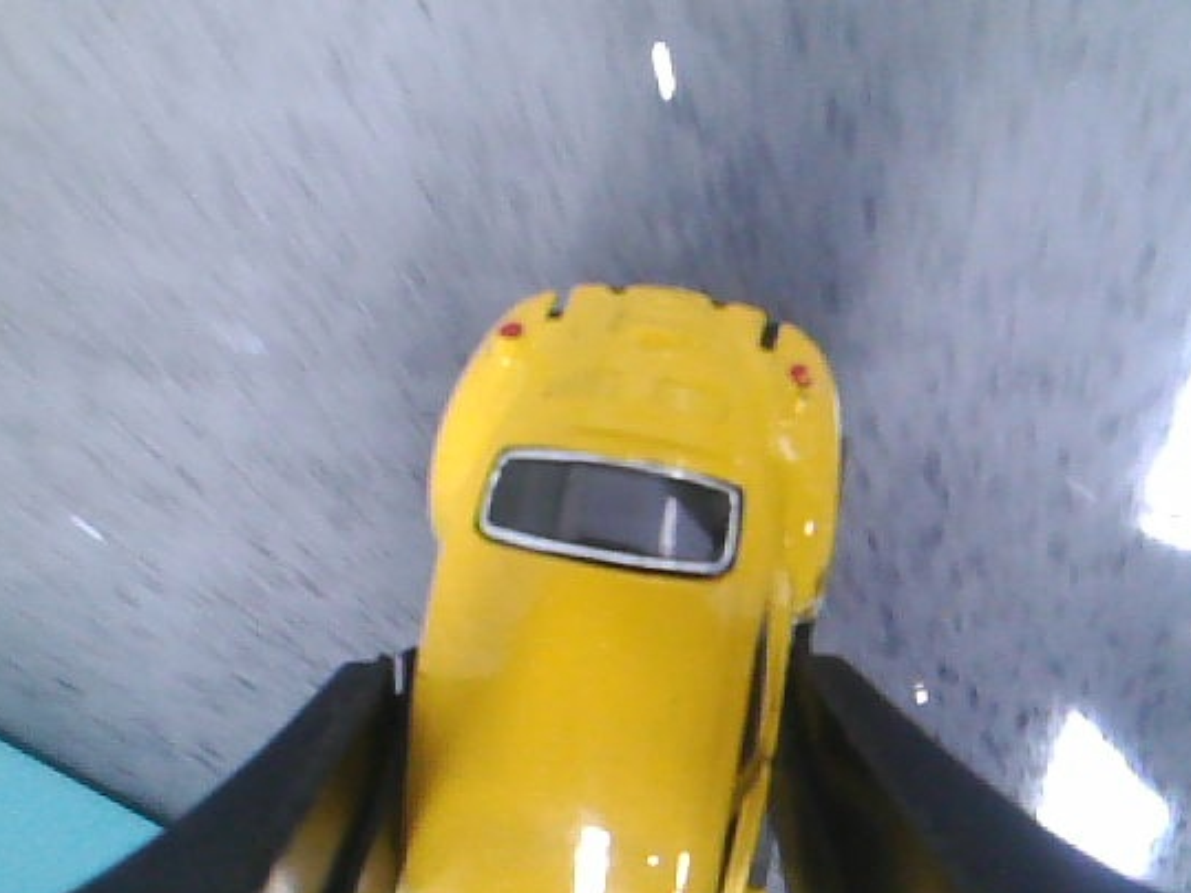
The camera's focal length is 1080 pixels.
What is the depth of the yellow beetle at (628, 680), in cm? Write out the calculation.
Actual span ≈ 3.8 cm
Endpoints: (418, 660), (781, 695)
Apparent span = √((781 - 418)² + (695 - 660)²) = 365 px
Distance = focal length × actual span / apparent span = 1080 × 3.8 / 365 = 11.2 cm
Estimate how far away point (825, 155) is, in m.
0.181
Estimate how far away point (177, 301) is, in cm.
22.8
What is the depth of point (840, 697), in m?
0.105
